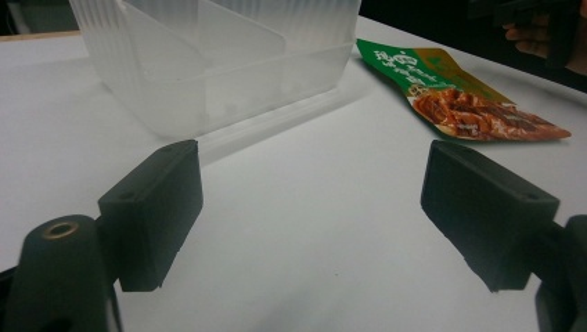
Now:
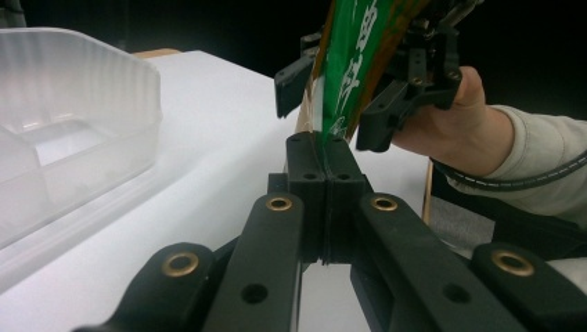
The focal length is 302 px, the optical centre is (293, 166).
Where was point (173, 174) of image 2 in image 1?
[353, 95]
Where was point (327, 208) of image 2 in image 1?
moved
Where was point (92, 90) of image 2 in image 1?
[290, 22]
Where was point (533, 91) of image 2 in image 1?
out of view
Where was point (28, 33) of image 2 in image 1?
out of view
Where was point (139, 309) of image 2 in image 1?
on the gripper
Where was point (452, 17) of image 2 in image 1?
moved
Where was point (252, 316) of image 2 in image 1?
on the gripper
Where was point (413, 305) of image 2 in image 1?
on the gripper
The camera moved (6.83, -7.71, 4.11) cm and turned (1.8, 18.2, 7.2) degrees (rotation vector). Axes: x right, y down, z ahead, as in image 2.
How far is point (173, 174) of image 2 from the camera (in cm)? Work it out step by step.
Match in image 1: (353, 95)
Lens distortion: small
With the camera's turn undone = (353, 95) rotated by (-1.8, -18.2, -7.2) degrees = (248, 105)
Disparity in x = 248 - 173 = 75 px
Pixels from centre = 248 - 293 = -45 px
Depth = (focal length · move right - pixels from centre · move ahead) / disparity = (302 · 6.83 - (-45) · 4.11) / 75 = (2062.66 - (-184.95)) / 75 = 2247.61 / 75 = 30.0 cm
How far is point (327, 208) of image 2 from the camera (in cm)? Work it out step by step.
Match in image 1: it moved, so can't triangulate
Depth by eye ≈ 8.6 cm
